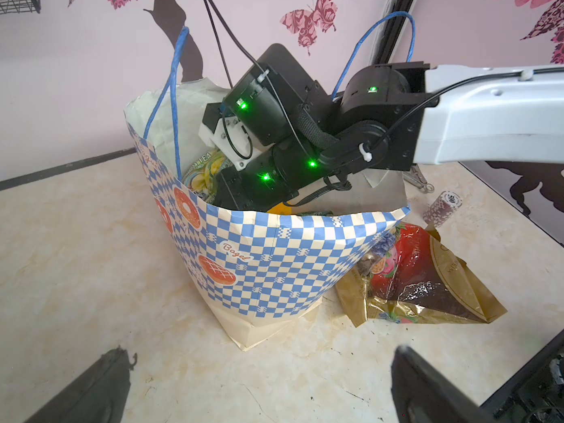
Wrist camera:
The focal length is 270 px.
Seen from the camera, the blue-and-white checked paper bag near (x=268, y=265) lies at a depth of 28.2 cm.
From the lens, the gold-and-red pack near (x=419, y=278) is about 46.1 cm away.
Checking the point at (x=249, y=158) against the point at (x=185, y=274), the one with less depth is the point at (x=249, y=158).
Checking the point at (x=393, y=409) against the point at (x=542, y=3), the farther from the camera turns out to be the point at (x=542, y=3).
For the point at (x=530, y=207) versus the point at (x=27, y=234), the deeper object is the point at (x=530, y=207).
The picture puts the point at (x=266, y=142) at a depth of 26.5 cm.
